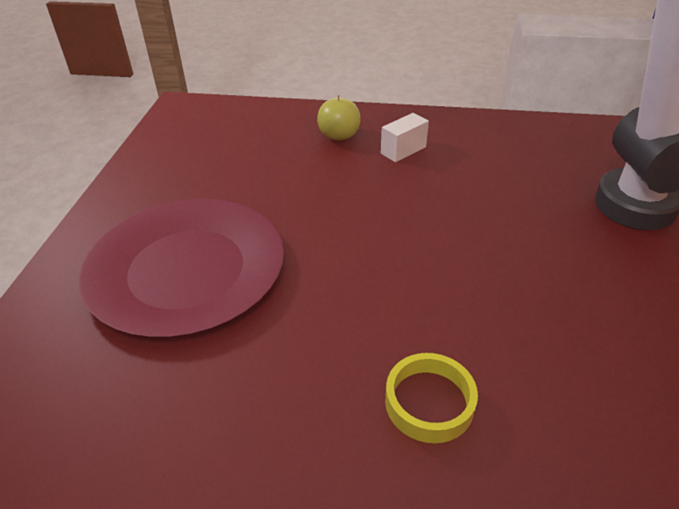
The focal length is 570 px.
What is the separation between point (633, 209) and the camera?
0.767 meters

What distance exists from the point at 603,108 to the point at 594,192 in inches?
71.84

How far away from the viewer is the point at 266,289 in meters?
0.682

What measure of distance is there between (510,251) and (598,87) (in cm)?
195.4

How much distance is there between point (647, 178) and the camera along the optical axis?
2.388ft

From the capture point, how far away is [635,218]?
77.2cm

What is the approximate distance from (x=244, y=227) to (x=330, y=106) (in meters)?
0.278

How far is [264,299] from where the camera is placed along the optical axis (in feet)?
2.283

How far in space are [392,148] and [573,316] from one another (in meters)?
0.390

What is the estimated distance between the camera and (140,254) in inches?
29.67

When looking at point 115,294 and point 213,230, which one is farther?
point 213,230

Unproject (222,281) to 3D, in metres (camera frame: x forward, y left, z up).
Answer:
(0.715, 0.148, -0.034)

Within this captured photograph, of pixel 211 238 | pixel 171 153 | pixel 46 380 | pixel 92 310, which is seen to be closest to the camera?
pixel 46 380

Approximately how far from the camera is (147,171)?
90.6 cm

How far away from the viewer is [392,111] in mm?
1042

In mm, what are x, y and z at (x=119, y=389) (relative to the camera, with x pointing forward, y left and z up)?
(602, 234, -144)

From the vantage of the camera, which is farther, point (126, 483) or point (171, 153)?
point (171, 153)

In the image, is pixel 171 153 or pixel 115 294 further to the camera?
pixel 171 153

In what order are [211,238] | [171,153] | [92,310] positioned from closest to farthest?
[92,310]
[211,238]
[171,153]

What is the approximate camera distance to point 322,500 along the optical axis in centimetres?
51.2

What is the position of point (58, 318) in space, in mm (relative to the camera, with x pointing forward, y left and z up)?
(678, 337, -77)

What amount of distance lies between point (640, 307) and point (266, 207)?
51.2 centimetres

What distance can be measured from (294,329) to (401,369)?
14.0 centimetres
